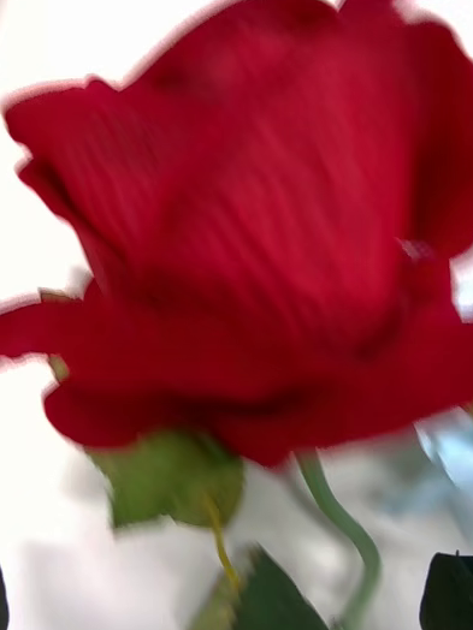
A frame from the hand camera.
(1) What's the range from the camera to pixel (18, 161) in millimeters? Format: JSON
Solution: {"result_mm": 117}
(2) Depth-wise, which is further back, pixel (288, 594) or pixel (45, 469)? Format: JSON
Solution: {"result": "pixel (45, 469)"}
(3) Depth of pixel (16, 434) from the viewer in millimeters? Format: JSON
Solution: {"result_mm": 126}
